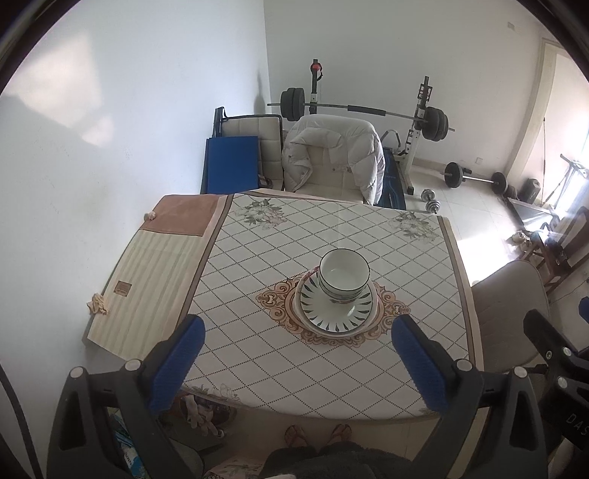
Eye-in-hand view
Identify the one closer to the camera: the table at (280, 355) or the beige mat at (155, 279). Tell me briefly. -> It's the table.
Find the depth of the white jacket at (333, 158). Tell me briefly. -> 1198mm or so.
From where this photo was taken, how far away is the surface at (386, 402)? Tell me briefly. -> The depth is 386mm.
Compare the depth of the surface at (209, 108) and the surface at (332, 349); which is closer to the camera? Tell me briefly. -> Closer: the surface at (332, 349)
